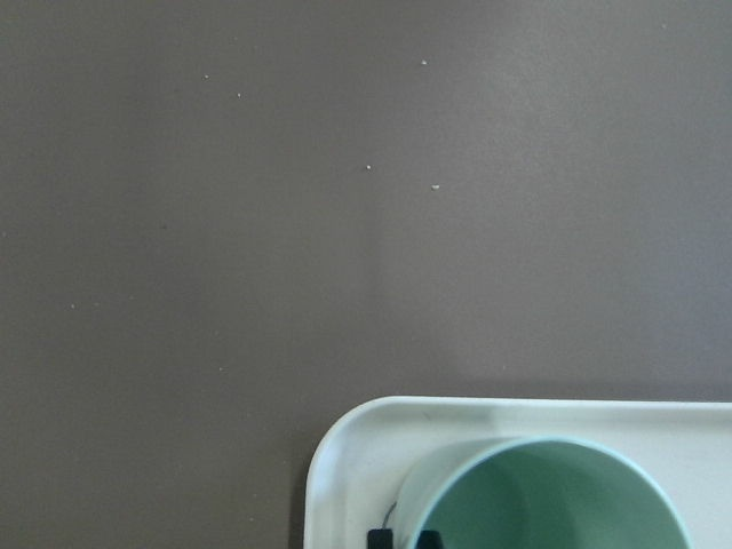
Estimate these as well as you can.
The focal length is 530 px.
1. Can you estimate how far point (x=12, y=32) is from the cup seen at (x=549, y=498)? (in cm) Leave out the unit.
30.7
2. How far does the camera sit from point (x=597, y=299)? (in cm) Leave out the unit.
23.7
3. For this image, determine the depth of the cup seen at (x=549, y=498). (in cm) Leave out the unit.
20.6
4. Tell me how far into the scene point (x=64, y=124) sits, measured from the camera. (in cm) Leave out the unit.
23.4
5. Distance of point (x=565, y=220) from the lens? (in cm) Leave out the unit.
24.3
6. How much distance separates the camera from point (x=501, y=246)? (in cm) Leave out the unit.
23.8
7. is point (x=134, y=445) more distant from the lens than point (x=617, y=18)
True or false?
False
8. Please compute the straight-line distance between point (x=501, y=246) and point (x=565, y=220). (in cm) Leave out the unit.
3.3
